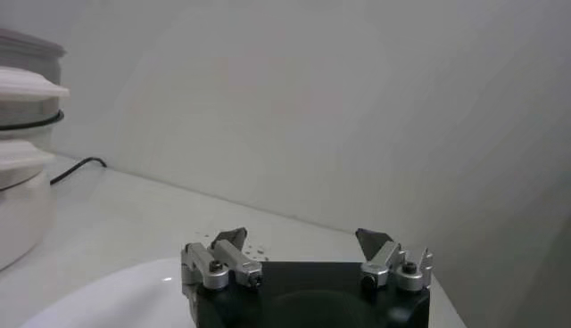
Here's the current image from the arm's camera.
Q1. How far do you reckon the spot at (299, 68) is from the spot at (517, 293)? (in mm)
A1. 592 mm

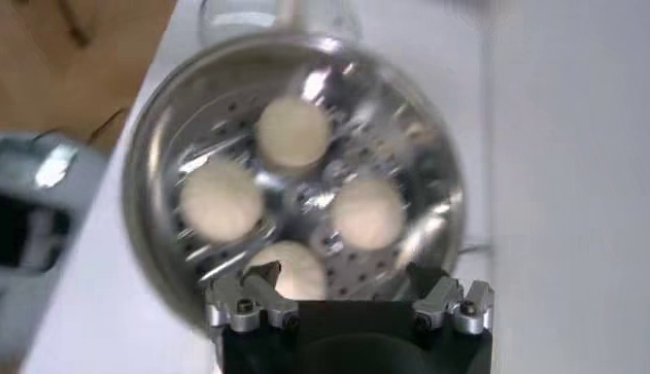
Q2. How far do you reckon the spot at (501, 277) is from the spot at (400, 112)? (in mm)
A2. 337 mm

